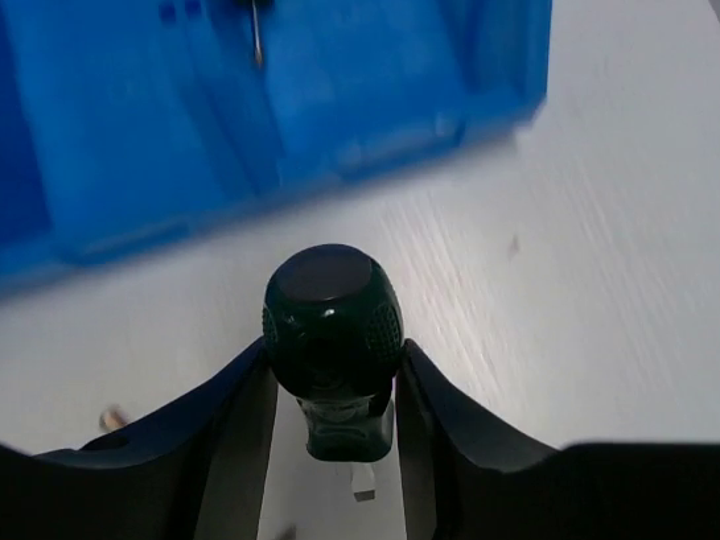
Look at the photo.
Weighing pixel [502, 453] against pixel [596, 264] for camera distance, the nearer is pixel [502, 453].
Weighing pixel [291, 347] against pixel [527, 161] for camera distance, the nearer is pixel [291, 347].
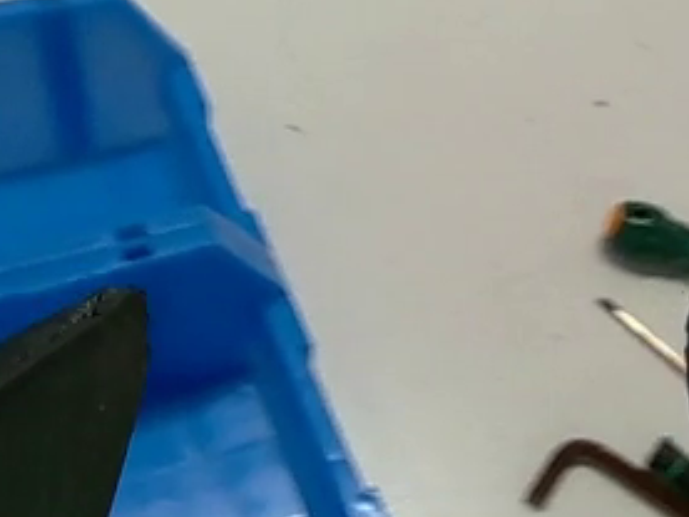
Weighing pixel [346, 73] against pixel [85, 18] for camera distance, the nearer is pixel [85, 18].
Weighing pixel [100, 247] against pixel [16, 167] for camera distance, the nearer is pixel [100, 247].
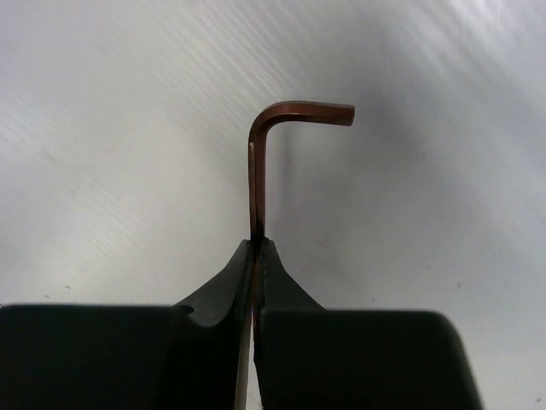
Weighing pixel [133, 271] against pixel [519, 230] for camera distance, the nearer is pixel [519, 230].
Weighing pixel [257, 170] against pixel [198, 229] for camera distance, the nearer is pixel [257, 170].
